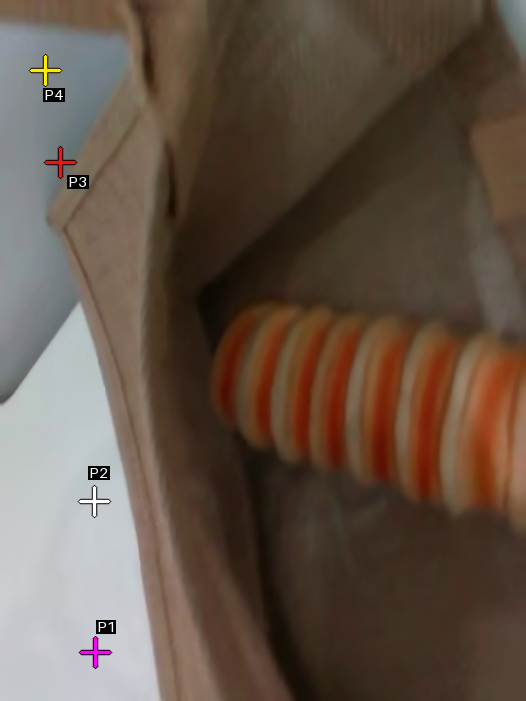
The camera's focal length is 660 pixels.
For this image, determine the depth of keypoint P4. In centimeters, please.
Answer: 32.6
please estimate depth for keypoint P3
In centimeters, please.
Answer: 36.8
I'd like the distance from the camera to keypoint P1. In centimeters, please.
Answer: 35.4
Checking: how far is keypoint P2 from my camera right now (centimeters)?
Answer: 36.5
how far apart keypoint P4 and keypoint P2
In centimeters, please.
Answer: 22.3
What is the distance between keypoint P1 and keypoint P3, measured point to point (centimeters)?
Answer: 26.4
